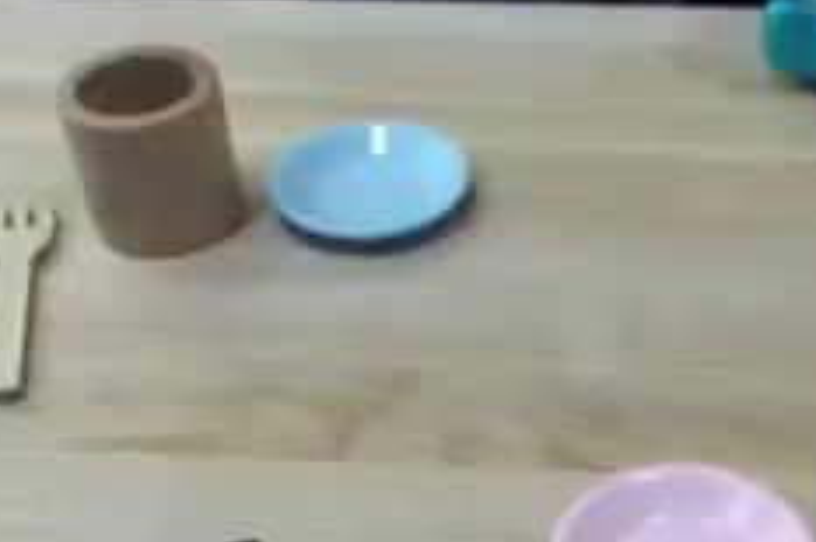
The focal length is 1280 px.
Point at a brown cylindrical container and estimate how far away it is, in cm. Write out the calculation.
Location: (138, 96)
Endpoints: (129, 51), (175, 252)
Size in the image = √((175 - 129)² + (252 - 51)²) = 206 px
Physical size ≈ 7.8 cm
Depth = focal length · physical size / size in the image = 1280 · 7.8 / 206 = 48.5 cm
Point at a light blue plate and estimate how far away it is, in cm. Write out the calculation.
Location: (372, 180)
Endpoints: (271, 183), (467, 183)
Size in the image = 467 - 271 = 196 px
Physical size ≈ 7.8 cm
Depth = focal length · physical size / size in the image = 1280 · 7.8 / 196 = 50.9 cm
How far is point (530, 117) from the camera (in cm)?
55.9
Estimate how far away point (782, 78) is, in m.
0.579
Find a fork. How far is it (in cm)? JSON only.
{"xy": [22, 243], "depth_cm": 49.4}
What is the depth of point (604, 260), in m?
0.487
